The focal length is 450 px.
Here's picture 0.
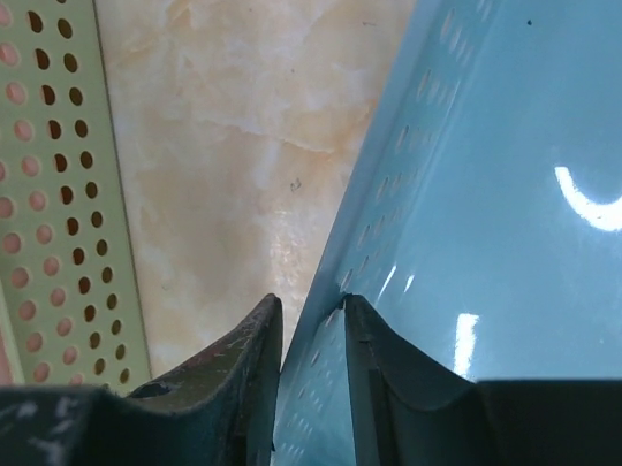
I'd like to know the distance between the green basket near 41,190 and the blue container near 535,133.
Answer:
8.0 inches.
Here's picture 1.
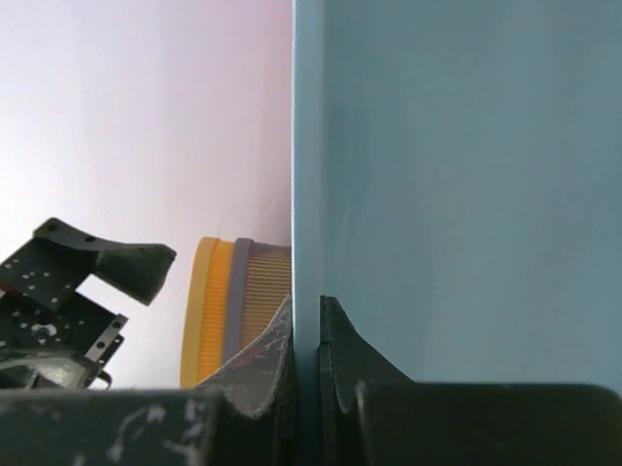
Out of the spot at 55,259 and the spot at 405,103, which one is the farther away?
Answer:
The spot at 55,259.
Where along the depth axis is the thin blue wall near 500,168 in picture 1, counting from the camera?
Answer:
7.3 inches.
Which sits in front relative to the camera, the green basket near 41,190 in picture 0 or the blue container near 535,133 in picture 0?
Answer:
The blue container.
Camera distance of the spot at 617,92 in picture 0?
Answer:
6.2 inches.
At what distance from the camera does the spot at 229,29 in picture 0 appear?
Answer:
8.1 inches.
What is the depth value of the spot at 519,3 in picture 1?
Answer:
6.9 inches.
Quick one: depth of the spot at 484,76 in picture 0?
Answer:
6.8 inches.
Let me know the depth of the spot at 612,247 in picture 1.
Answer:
7.7 inches.
